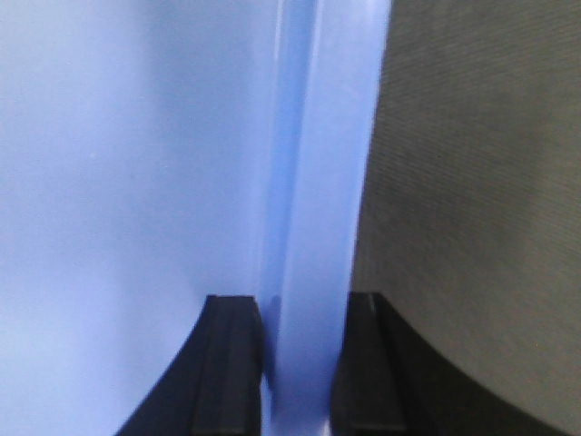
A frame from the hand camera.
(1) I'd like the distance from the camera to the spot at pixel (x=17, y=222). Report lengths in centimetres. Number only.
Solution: 13.0
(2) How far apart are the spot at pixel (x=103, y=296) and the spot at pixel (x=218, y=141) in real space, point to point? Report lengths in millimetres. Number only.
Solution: 60
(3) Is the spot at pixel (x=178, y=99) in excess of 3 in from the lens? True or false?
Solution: True
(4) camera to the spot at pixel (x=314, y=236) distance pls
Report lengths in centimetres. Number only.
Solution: 9.3
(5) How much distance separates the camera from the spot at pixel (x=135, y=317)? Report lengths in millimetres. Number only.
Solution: 143
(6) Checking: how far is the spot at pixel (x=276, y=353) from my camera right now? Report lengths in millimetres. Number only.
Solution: 97
